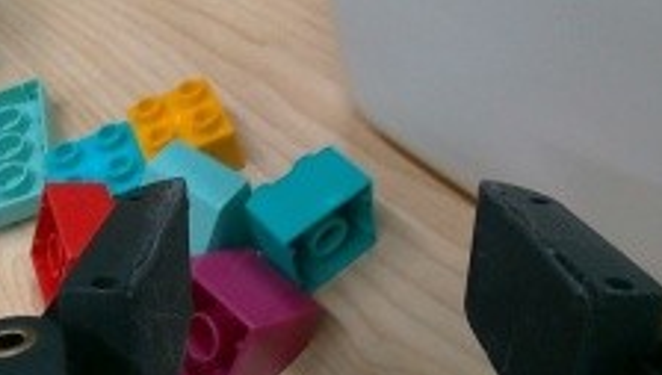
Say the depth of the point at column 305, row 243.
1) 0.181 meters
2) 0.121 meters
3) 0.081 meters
1) 0.181 meters
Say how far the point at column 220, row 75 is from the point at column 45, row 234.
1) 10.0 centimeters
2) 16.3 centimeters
1) 10.0 centimeters
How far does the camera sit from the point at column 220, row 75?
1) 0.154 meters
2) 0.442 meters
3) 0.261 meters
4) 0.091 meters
3) 0.261 meters
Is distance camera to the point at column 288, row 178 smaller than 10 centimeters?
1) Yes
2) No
2) No
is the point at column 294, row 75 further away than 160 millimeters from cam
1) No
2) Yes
2) Yes
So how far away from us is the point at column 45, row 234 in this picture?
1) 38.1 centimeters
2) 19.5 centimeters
2) 19.5 centimeters
